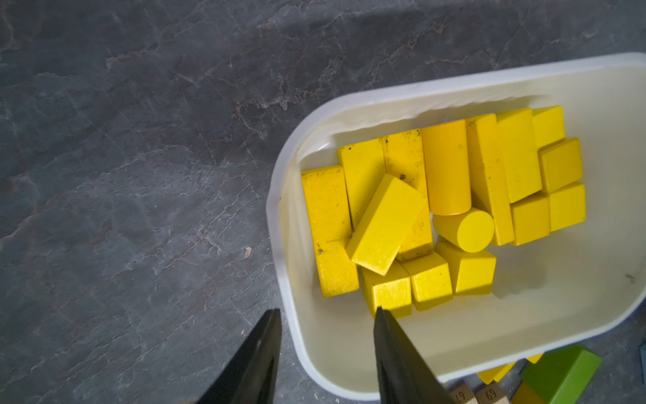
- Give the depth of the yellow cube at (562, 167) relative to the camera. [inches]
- 6.4 in
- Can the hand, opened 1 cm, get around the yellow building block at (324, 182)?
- nope
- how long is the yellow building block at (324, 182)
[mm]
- 90 mm
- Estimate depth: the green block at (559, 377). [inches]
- 8.3 in
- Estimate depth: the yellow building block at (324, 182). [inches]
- 6.1 in
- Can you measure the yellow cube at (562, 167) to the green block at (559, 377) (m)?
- 0.192 m
